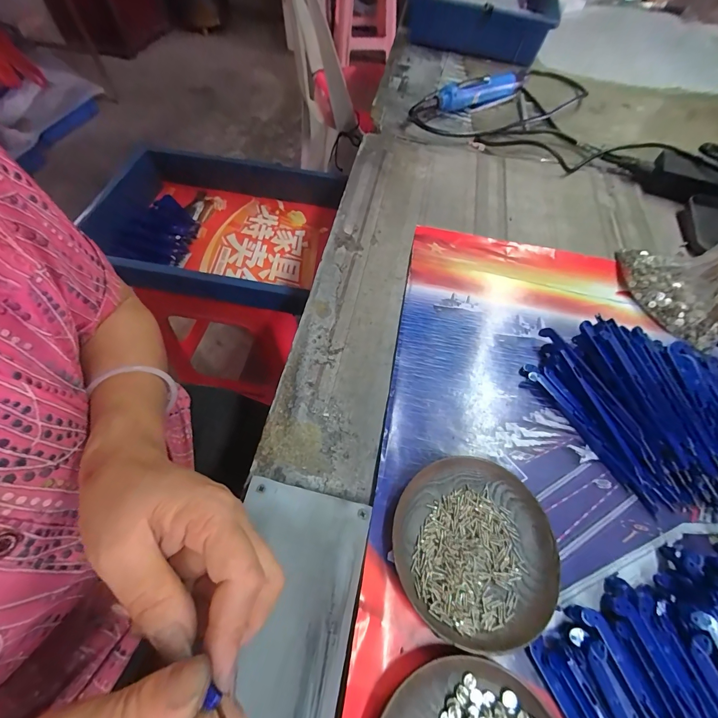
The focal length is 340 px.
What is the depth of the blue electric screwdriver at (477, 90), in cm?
57.9
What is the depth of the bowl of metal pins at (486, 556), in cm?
24.5
